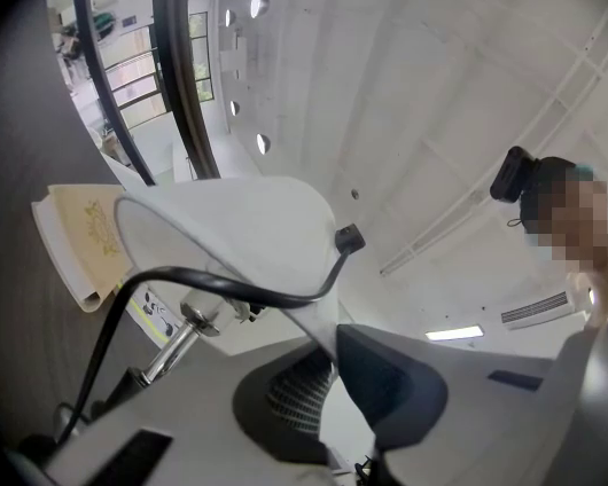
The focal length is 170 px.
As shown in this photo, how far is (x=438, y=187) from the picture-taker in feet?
6.857

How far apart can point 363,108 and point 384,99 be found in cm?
51.0

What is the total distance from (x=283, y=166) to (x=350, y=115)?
2.934 meters

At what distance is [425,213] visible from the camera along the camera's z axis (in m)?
2.490

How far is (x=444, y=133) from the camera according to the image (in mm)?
1669

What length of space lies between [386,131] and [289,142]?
381.3 centimetres

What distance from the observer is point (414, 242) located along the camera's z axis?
2.786 m

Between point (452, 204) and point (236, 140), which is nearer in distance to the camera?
point (452, 204)

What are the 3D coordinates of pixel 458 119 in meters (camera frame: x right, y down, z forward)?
(1.909, -1.606, 1.411)

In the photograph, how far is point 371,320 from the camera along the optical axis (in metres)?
3.620

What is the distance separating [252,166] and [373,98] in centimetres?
465.0

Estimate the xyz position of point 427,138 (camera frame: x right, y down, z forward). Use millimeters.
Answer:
(1756, -1560, 1923)

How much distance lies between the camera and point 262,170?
5451 mm

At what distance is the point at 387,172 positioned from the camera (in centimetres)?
285.9

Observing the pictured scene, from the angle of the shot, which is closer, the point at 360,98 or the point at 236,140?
the point at 360,98

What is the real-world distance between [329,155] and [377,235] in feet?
7.680

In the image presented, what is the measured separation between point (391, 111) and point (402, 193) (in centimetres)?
142.3

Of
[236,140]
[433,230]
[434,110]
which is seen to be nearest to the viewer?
[434,110]

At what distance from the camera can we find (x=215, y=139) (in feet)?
20.731

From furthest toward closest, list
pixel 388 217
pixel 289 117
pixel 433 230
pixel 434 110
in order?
pixel 289 117
pixel 388 217
pixel 433 230
pixel 434 110

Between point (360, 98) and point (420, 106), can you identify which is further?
point (360, 98)

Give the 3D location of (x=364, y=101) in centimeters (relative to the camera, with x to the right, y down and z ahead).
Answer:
(103.8, -262.0, 253.2)

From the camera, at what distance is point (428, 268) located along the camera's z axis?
8.903 ft
